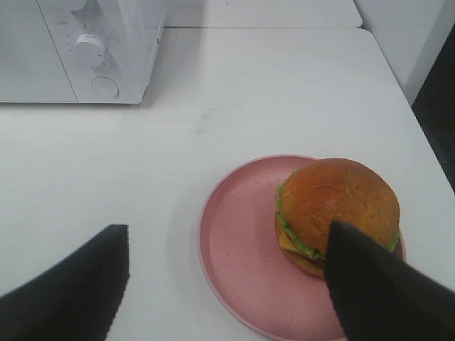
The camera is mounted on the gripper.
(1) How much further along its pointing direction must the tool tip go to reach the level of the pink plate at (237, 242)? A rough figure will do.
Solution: 22 centimeters
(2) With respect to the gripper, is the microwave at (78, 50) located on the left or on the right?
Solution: left
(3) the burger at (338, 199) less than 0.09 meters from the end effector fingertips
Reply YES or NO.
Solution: NO
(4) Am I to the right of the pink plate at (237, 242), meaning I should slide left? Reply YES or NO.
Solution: NO
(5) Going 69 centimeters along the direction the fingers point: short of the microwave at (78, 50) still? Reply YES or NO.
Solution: NO
